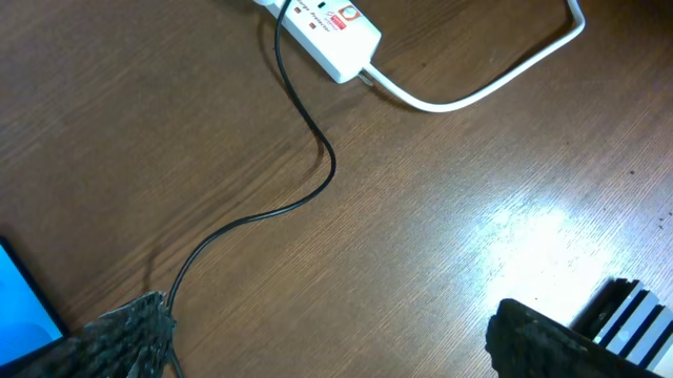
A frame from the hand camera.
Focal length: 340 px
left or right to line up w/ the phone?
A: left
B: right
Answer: A
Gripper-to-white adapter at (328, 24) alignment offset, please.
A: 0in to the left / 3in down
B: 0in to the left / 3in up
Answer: B
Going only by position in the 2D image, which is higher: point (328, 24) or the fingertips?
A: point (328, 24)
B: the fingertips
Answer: A
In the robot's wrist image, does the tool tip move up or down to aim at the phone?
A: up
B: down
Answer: B
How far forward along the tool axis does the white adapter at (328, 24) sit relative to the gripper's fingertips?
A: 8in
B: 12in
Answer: B
